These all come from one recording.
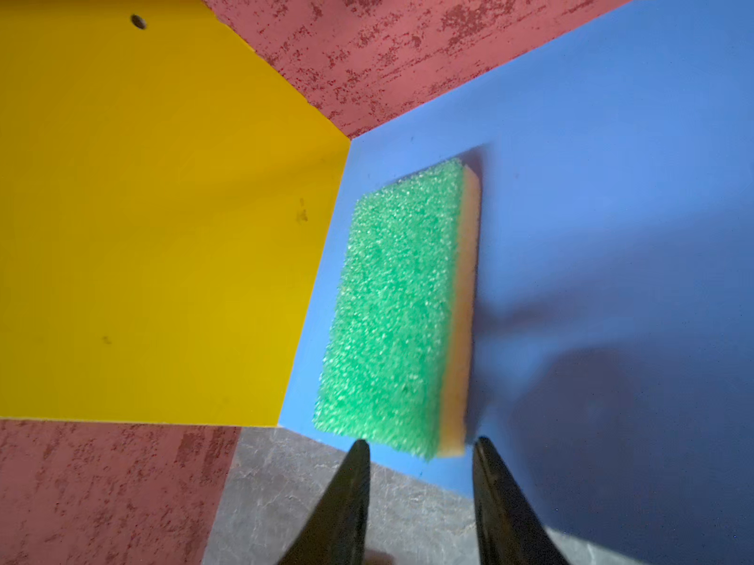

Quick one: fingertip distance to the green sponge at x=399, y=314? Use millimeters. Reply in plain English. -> Close to 55 mm.
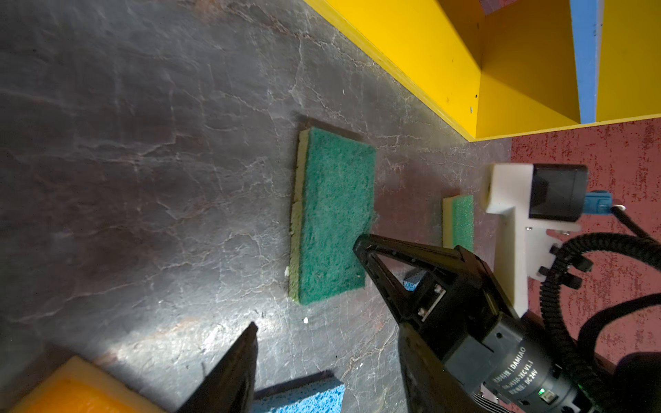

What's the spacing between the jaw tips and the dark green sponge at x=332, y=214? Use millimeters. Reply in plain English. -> 95 mm from the fingertips.
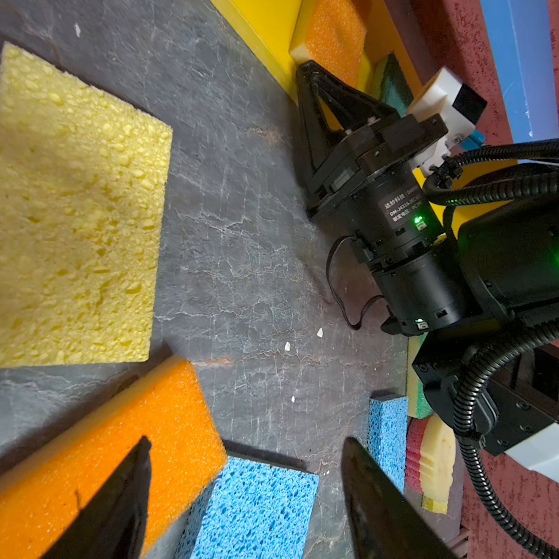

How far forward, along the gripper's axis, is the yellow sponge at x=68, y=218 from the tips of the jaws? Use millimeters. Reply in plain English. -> About 75 mm.
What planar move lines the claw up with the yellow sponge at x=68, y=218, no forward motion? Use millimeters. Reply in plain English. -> Shift 77 mm left and 47 mm up.
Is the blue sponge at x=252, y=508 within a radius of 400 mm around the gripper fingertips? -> yes
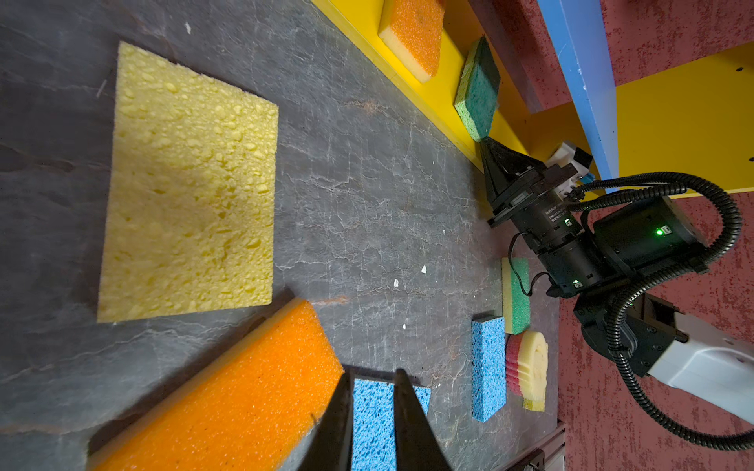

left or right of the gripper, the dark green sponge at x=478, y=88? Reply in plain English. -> The dark green sponge at x=478, y=88? right.
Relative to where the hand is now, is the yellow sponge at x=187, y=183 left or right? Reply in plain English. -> From what I can see, left.
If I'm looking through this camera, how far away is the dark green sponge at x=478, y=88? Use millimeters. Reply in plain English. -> 345 mm or so.
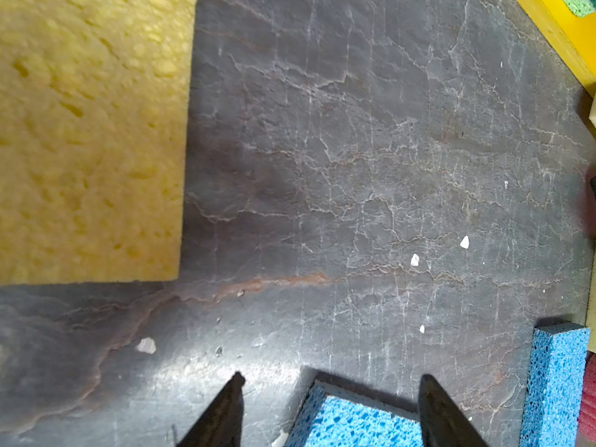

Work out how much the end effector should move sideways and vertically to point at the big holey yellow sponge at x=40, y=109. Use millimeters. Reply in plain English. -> Adjust 80 mm left and 75 mm up.
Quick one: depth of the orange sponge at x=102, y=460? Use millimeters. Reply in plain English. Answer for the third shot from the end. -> It's 146 mm away.
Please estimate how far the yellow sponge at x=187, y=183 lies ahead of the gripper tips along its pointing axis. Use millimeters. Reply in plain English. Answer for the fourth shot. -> 73 mm.
